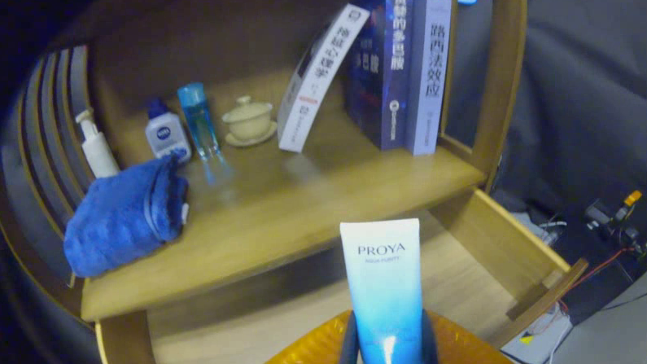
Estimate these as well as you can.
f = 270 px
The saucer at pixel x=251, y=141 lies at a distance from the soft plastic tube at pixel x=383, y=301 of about 14.1 in.
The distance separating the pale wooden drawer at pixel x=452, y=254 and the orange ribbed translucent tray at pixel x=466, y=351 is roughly 10.7 in.
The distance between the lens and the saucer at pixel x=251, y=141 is 16.3 in.
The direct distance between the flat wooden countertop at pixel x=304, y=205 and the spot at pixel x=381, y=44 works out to 9.1 in.
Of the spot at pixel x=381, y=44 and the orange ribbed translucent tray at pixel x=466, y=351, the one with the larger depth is the spot at pixel x=381, y=44.
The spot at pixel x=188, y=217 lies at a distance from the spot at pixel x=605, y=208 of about 47.1 in.
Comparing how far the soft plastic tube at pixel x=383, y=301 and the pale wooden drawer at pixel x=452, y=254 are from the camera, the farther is the pale wooden drawer.
